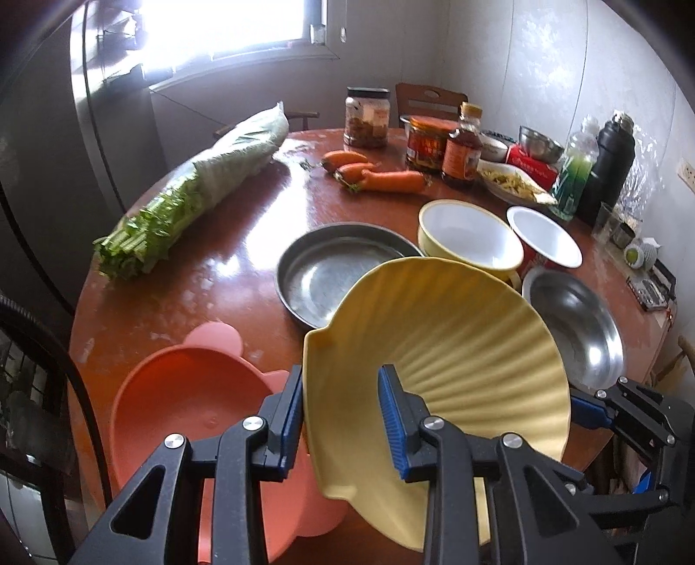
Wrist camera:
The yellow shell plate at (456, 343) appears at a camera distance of 0.14 m.
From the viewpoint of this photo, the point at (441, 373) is 0.14 m away.
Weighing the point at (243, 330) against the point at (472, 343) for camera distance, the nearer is the point at (472, 343).
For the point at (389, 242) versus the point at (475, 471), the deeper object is the point at (389, 242).
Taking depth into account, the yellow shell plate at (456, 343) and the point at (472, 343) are 0.01 m apart.
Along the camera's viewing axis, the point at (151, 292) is 0.23 m out.
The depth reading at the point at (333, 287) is 0.24 m.
